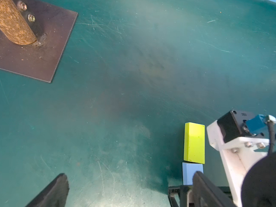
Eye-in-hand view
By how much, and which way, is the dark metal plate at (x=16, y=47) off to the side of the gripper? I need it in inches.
7.5 in to the left
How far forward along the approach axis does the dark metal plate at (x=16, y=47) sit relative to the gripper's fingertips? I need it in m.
0.183 m
